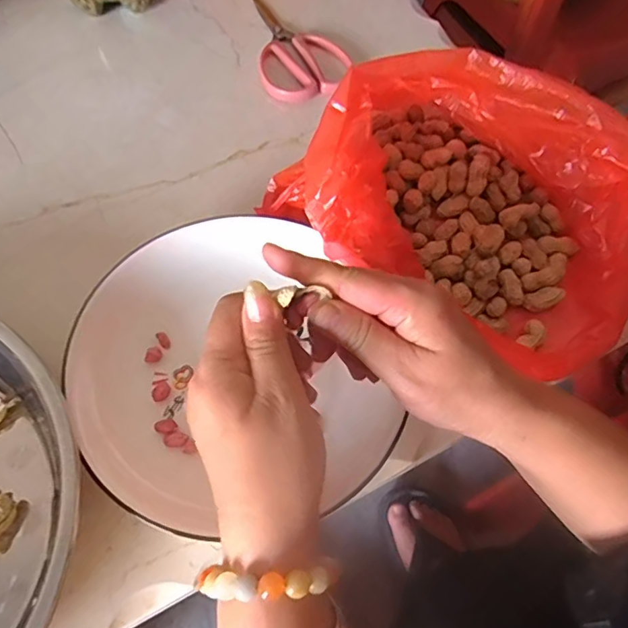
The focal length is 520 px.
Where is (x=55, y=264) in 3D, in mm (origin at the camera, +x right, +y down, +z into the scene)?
(-172, -33, 353)

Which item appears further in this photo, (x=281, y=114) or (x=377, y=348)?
(x=281, y=114)

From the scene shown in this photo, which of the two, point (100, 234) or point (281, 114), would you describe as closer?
point (100, 234)

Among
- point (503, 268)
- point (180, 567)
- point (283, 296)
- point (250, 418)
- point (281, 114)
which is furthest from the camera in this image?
point (281, 114)

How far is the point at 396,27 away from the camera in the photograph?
513 millimetres

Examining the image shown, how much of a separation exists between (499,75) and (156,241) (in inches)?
9.69

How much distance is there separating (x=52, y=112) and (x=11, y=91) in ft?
0.138

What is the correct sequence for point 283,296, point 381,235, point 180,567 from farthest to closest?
point 381,235, point 180,567, point 283,296

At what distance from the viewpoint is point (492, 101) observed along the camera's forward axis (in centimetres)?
35.3

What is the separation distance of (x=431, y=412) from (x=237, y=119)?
1.027 ft

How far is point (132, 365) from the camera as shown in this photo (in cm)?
32.6

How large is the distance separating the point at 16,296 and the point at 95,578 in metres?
0.174

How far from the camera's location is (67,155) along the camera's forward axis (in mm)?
422

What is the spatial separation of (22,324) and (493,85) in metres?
0.330

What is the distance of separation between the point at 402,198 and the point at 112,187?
22.2 cm

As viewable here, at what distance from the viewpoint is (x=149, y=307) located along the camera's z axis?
34.1cm

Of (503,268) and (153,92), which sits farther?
(153,92)

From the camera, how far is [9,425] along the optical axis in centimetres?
32.6

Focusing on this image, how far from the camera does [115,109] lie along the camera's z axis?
44.4 centimetres

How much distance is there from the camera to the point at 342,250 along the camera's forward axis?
333mm

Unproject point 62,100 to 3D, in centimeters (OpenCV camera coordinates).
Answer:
(-20.9, -17.6, 44.5)

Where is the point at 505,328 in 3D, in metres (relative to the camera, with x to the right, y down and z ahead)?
(0.131, 0.010, 0.350)

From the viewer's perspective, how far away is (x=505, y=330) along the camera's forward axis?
1.158 ft
